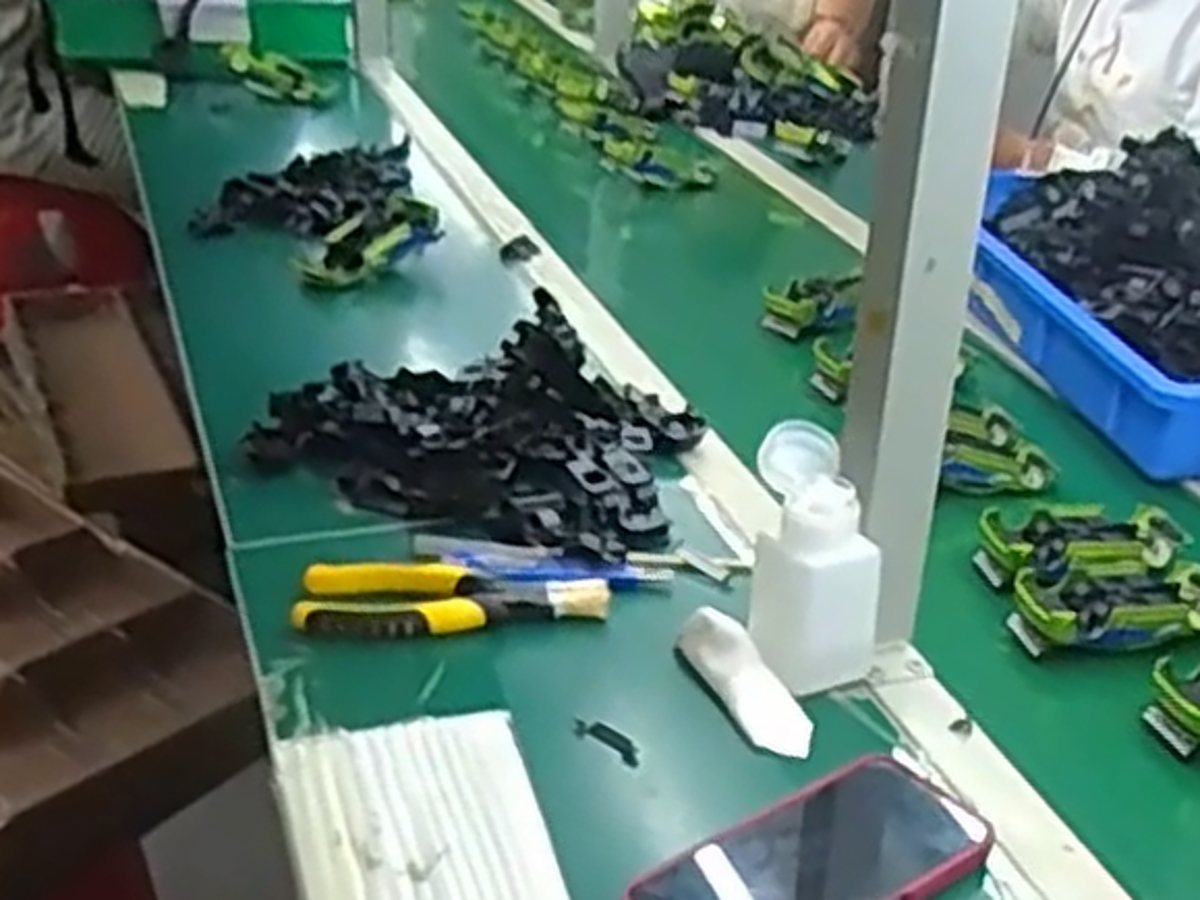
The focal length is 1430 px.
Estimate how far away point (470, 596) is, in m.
0.800
